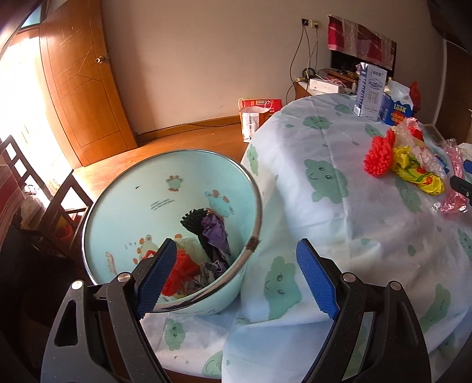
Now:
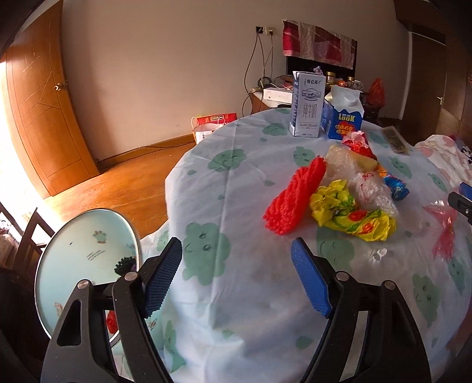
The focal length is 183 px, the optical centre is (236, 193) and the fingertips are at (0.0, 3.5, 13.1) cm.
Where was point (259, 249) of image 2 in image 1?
[366, 183]
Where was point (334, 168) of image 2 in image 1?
[401, 139]
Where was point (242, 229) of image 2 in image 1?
[350, 168]
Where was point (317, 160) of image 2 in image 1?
[390, 131]
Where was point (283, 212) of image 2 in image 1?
[381, 156]
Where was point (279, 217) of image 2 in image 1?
[377, 161]
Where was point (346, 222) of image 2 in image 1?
[416, 173]
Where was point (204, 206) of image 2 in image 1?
[314, 149]
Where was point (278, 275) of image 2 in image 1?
[384, 202]
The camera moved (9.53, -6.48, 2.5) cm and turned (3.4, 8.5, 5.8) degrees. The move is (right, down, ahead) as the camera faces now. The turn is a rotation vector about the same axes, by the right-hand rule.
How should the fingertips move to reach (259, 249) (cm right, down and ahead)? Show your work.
Same point in image 1: (366, 183)
Lens distortion: too large to triangulate
Depth: about 15.9 cm
Right of the camera: about 2.1 cm
Down from the camera: about 5.1 cm
Offset = (right, down, depth) - fingertips = (2.1, 5.1, 15.9) - (0.0, 3.5, 13.1) = (2.1, 1.6, 2.8) cm
Would closing now pinch that exact spot? no
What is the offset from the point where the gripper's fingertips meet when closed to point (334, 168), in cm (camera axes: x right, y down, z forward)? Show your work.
Same point in image 1: (401, 139)
Lens distortion: too large to triangulate
Depth: about 20.2 cm
Right of the camera: about 12.3 cm
Down from the camera: about -3.2 cm
Offset = (right, down, depth) - fingertips = (12.3, -3.2, 20.2) - (0.0, 3.5, 13.1) = (12.3, -6.7, 7.1) cm
Would closing now pinch that exact spot? no
